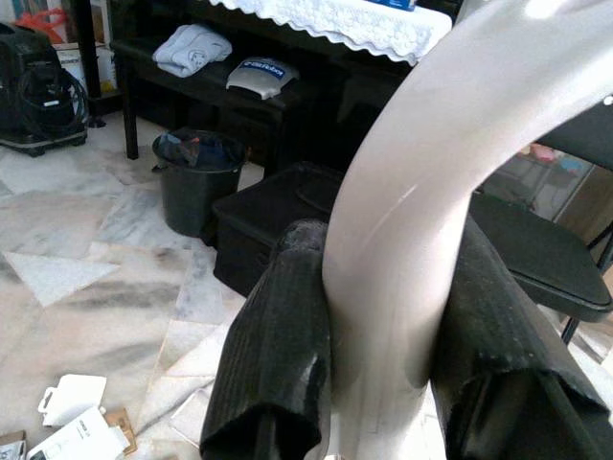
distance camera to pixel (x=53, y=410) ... 74 centimetres
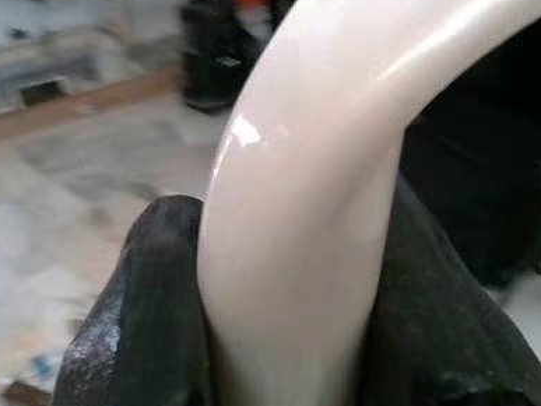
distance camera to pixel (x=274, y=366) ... 7 centimetres
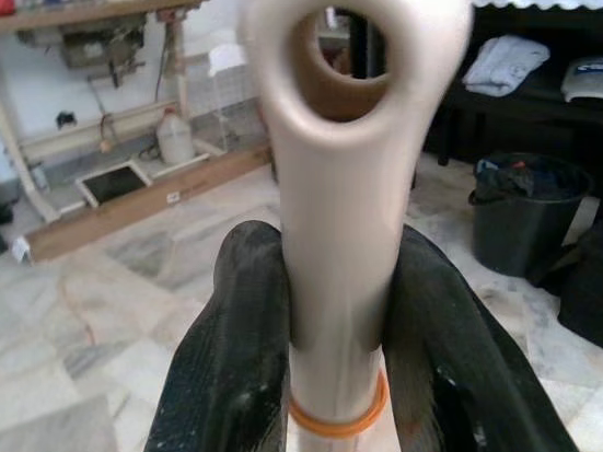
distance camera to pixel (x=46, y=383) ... 100 centimetres
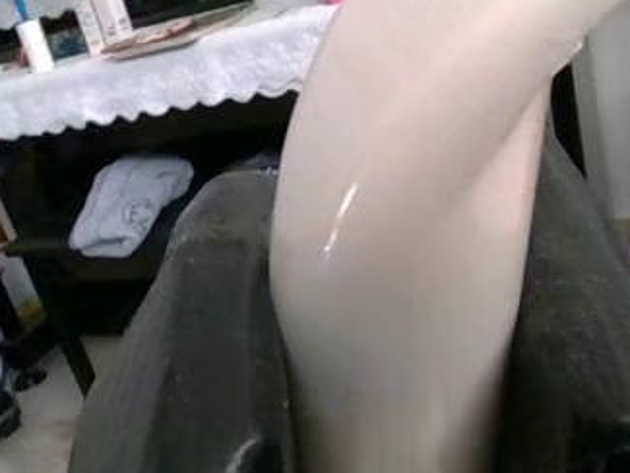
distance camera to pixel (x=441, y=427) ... 7 centimetres
